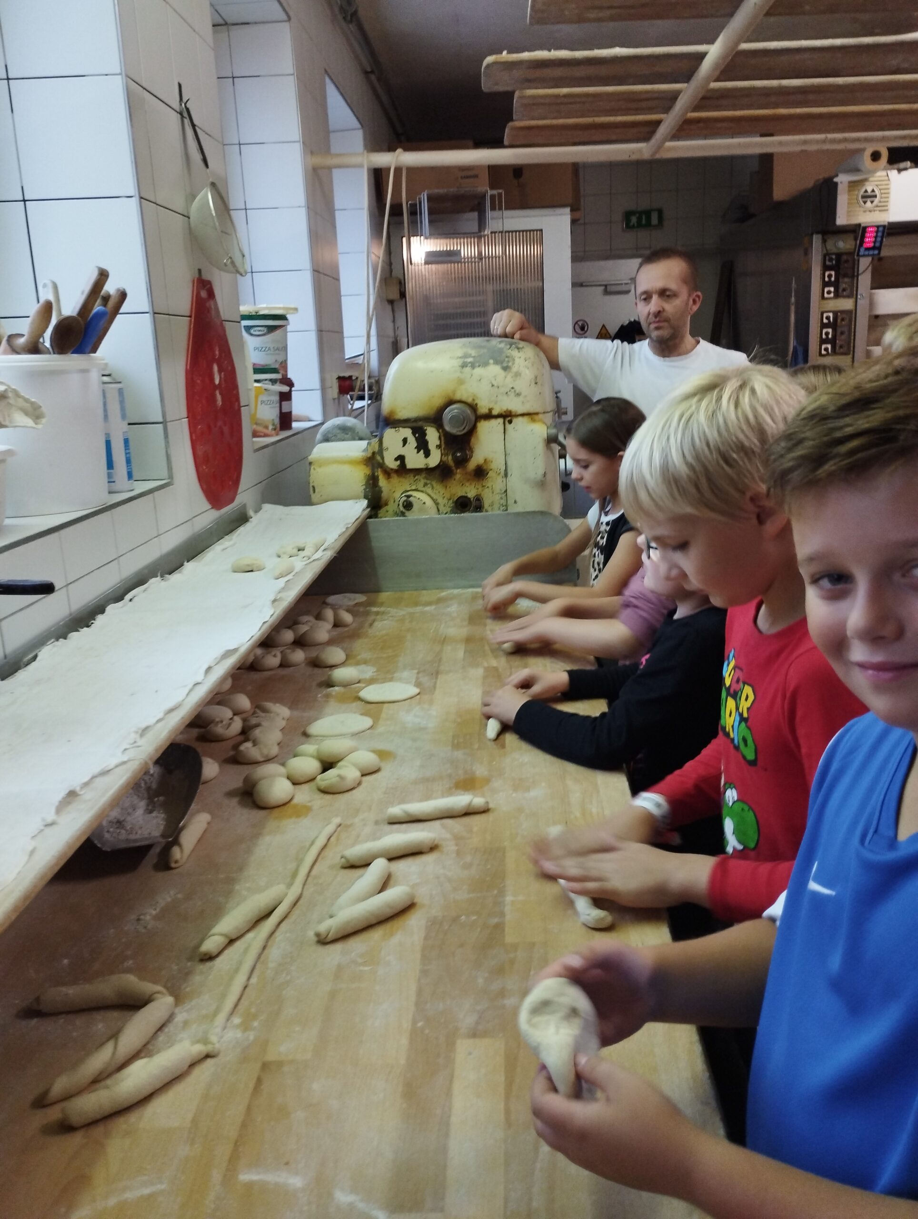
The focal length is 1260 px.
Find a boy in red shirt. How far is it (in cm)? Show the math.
Location: (762, 662)
Edges: (708, 906), (738, 369)
Size in the image = √((738 - 708)² + (906 - 369)²) = 538 px
Actual size ≈ 70.9 cm
Distance = focal length × actual size / size in the image = 1260 × 70.9 / 538 = 166.0 cm
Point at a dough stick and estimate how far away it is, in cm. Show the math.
Location: (266, 936)
Edges: (207, 1051), (334, 817)
Size in the image = √((334 - 207)² + (1051 - 817)²) = 266 px
Actual size ≈ 33.9 cm
Distance = focal length × actual size / size in the image = 1260 × 33.9 / 266 = 160.6 cm
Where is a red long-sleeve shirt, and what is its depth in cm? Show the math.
Location: (762, 760)
Edges: (730, 918), (794, 623)
Size in the image = √((794 - 730)² + (918 - 623)²) = 302 px
Actual size ≈ 39.5 cm
Distance = focal length × actual size / size in the image = 1260 × 39.5 / 302 = 164.8 cm
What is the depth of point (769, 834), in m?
1.678
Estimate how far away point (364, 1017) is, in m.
1.521
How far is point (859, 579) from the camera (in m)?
1.188
